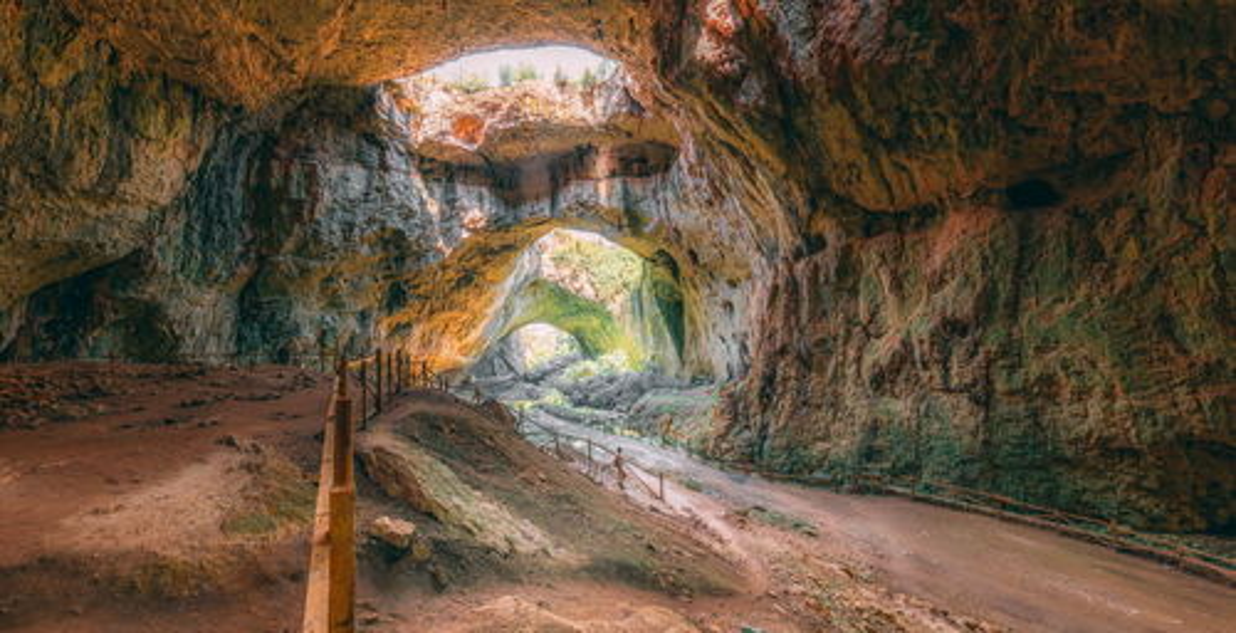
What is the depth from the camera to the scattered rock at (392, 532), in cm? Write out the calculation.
Opposite edges: (368, 524), (414, 540)
Physical size across the line of sight: about 36.5 cm
Size in the image = sqrt((414 - 368)^2 + (540 - 524)^2) = 49 px
Focal length: about 510 px
Depth = focal length * physical size / size in the image = 510 * 36.5 / 49 = 379.9 cm
